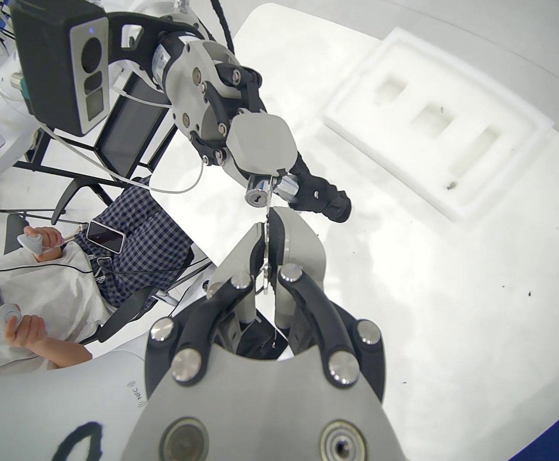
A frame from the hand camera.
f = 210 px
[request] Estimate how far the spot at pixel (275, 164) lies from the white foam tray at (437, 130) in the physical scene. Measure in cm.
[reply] about 35.1 centimeters
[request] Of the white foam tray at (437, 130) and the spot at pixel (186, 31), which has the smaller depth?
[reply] the spot at pixel (186, 31)
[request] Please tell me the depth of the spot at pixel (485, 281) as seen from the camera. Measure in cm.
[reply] about 31.4 centimeters
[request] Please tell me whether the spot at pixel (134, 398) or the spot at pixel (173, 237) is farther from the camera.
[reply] the spot at pixel (173, 237)
